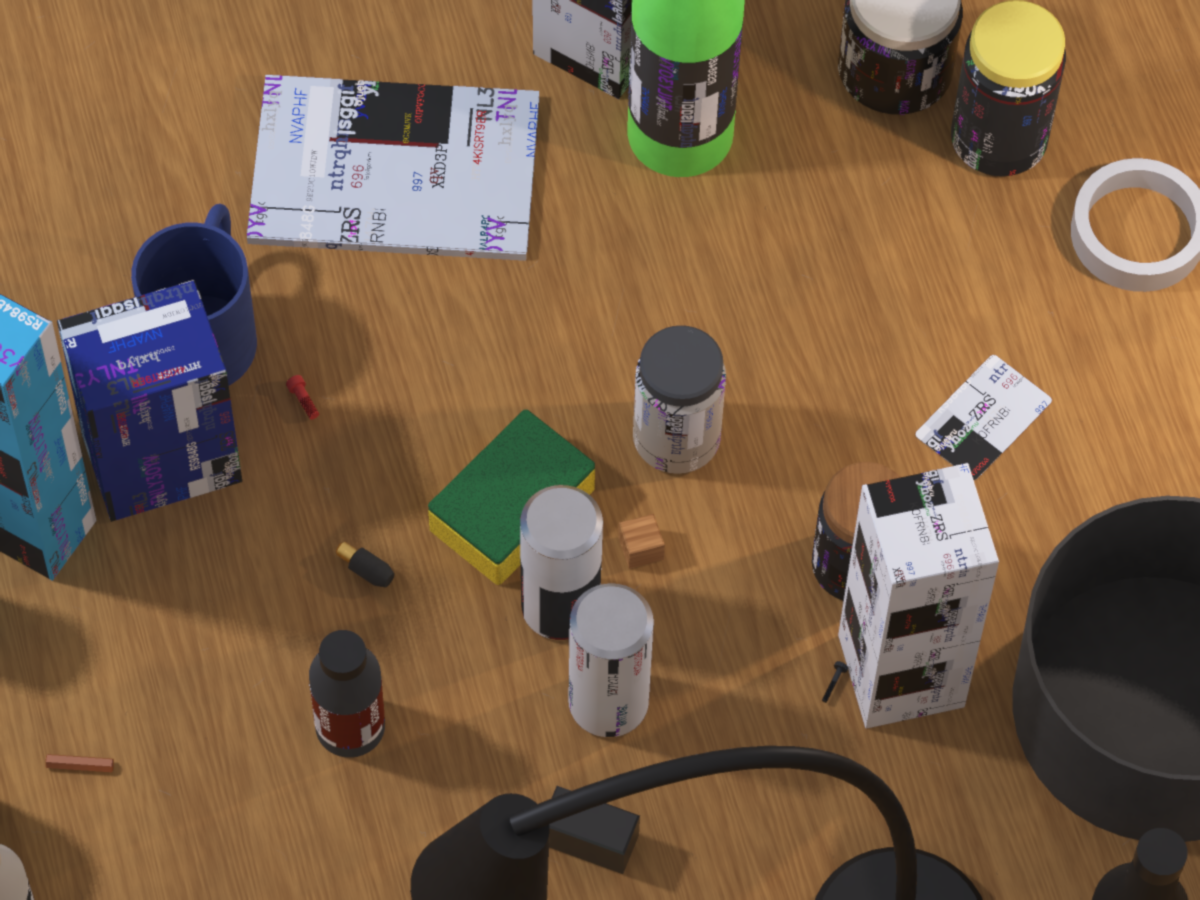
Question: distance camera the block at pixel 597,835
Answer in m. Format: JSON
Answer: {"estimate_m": 2.57}

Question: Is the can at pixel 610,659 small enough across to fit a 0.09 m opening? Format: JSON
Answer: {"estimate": true}

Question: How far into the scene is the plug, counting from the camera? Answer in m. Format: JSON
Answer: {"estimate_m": 2.68}

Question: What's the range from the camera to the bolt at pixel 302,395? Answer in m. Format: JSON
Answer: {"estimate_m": 2.74}

